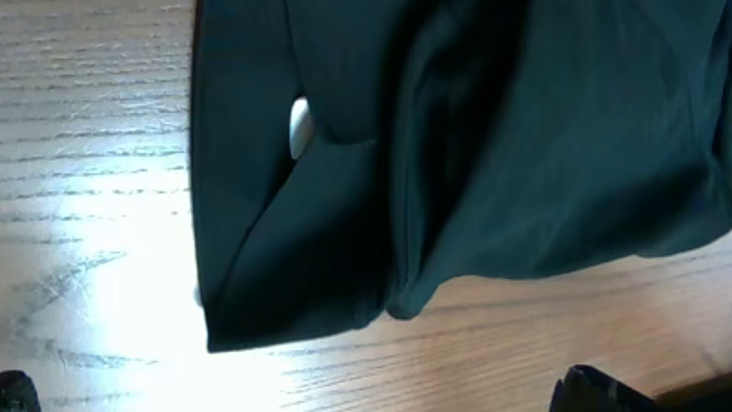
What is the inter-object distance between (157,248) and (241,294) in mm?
42

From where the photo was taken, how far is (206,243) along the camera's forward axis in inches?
9.28

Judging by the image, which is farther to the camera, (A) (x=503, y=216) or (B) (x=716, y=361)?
(B) (x=716, y=361)

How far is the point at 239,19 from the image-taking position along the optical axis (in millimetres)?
202

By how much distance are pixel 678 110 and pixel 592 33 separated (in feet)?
0.214

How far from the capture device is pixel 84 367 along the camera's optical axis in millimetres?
240

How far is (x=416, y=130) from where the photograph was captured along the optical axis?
243 millimetres

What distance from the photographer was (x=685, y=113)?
288mm

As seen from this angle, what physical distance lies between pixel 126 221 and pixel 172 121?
0.143ft

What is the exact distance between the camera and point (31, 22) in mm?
176

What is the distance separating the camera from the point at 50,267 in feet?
0.702

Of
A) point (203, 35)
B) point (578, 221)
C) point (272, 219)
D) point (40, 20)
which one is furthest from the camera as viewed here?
point (578, 221)

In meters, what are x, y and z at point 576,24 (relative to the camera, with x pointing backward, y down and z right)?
(-0.245, -0.073, 0.083)

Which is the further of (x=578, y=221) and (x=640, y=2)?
(x=578, y=221)

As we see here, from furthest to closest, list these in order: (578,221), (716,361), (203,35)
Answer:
(716,361), (578,221), (203,35)

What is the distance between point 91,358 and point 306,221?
10.8 cm

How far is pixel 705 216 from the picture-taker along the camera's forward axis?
31.7 cm

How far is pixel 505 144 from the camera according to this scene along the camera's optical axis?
0.807 ft

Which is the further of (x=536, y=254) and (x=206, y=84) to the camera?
(x=536, y=254)

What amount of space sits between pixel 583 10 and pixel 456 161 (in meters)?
0.078

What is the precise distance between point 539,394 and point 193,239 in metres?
0.245

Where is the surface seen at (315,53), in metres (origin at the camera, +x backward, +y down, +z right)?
(-0.220, -0.057, -0.019)

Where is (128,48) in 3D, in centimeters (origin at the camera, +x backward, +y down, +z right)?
(-19.2, -5.4, -8.1)
